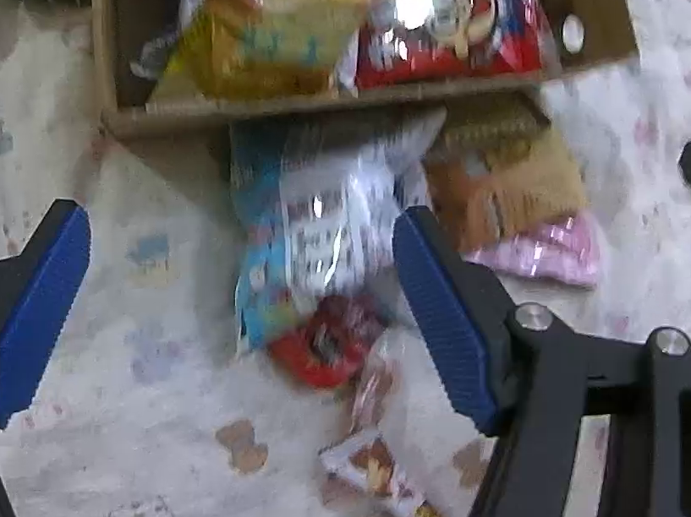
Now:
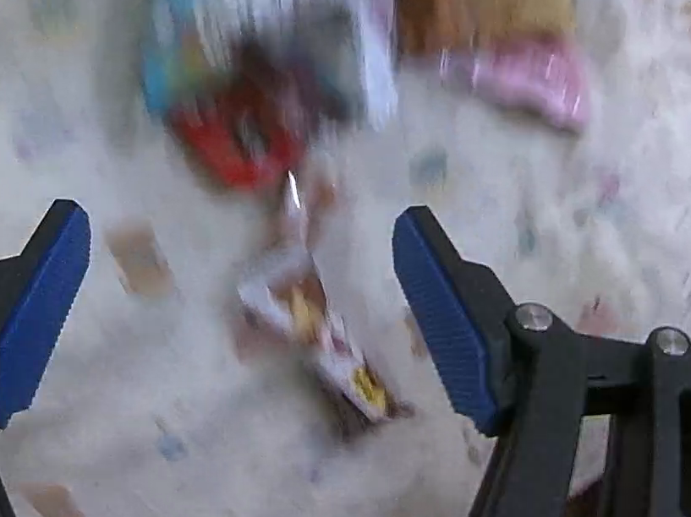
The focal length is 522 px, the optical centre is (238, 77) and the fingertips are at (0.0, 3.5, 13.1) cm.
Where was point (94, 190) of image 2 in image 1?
[203, 399]
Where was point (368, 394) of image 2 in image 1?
out of view
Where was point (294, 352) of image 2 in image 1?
[369, 500]
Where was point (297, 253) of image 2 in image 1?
[368, 430]
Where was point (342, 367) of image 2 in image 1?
[407, 506]
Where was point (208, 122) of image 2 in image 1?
[291, 339]
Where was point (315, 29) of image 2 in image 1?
[379, 276]
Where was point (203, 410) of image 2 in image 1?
out of view
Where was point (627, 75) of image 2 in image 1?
[633, 224]
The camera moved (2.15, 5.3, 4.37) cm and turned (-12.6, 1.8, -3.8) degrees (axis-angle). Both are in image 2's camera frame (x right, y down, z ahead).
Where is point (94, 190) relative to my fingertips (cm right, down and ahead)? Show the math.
Match in image 1: (203, 399)
Lens distortion: large, but it has little effect on this depth
Corrected for the turn = (203, 399) rotated by (12.6, -1.8, 3.8) degrees = (175, 255)
Disparity in x = 175 - 94 = 81 px
Pixels from centre = 175 - 238 = -63 px
Depth = (focal length · move right - pixels from centre · move ahead) / disparity = (522 · 2.15 - (-63) · 4.37) / 81 = (1122.3 - (-275.31)) / 81 = 1397.61 / 81 = 17.3 cm
Right of the camera ≈ -5.0 cm
Down from the camera ≈ 3.9 cm
From the fingertips = (right, down, depth) - fingertips = (-5.0, 3.9, 17.3) - (0.0, 3.5, 13.1) = (-5.0, 0.4, 4.2) cm
Would the fingertips close on that exact spot? no
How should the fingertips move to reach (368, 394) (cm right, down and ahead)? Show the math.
Match in image 1: out of view, so can't triangulate
Depth by eye ≈ 15.9 cm
Right of the camera ≈ 4.7 cm
Down from the camera ≈ 11.5 cm
From the fingertips = (right, down, depth) - fingertips = (4.7, 11.5, 15.9) - (0.0, 3.5, 13.1) = (4.7, 8.0, 2.8) cm
Would the fingertips close on that exact spot? no
